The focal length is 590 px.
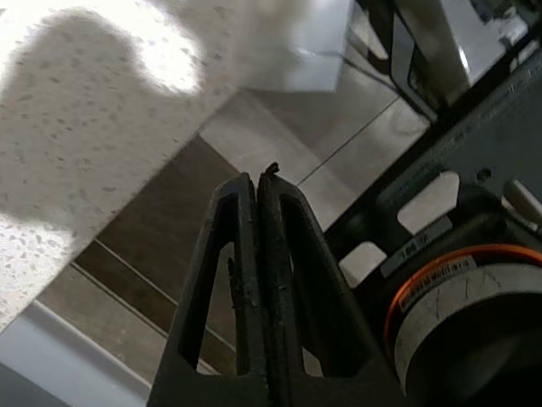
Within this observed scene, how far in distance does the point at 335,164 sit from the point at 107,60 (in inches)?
40.91

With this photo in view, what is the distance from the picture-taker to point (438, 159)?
278mm

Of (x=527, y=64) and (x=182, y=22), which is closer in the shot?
(x=182, y=22)

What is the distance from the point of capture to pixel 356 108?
120.7cm

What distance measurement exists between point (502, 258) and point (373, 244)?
5.8 cm

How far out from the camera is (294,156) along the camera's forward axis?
124.0 cm

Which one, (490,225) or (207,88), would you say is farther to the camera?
(490,225)

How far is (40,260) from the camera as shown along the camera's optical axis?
26.7cm

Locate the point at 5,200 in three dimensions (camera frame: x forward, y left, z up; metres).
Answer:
(0.251, 0.117, 0.002)

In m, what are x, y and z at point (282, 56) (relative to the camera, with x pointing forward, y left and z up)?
(0.225, -0.004, 0.055)

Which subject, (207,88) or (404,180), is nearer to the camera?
(207,88)

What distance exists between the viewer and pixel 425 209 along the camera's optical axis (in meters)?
0.29

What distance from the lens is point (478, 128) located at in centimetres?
27.2

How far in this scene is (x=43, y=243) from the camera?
263 millimetres

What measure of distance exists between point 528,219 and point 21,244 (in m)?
0.24

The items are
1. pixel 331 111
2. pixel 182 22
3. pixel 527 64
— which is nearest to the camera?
pixel 182 22

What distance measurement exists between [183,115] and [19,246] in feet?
0.33

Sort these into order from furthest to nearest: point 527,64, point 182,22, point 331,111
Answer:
point 331,111
point 527,64
point 182,22

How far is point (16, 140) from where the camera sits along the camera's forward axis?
24.0cm

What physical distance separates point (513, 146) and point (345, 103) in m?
0.94

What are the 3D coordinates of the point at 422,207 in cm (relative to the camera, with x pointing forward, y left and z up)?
(28.7, -7.1, -0.2)

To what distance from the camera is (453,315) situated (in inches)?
9.77

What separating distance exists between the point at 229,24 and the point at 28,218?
0.12m
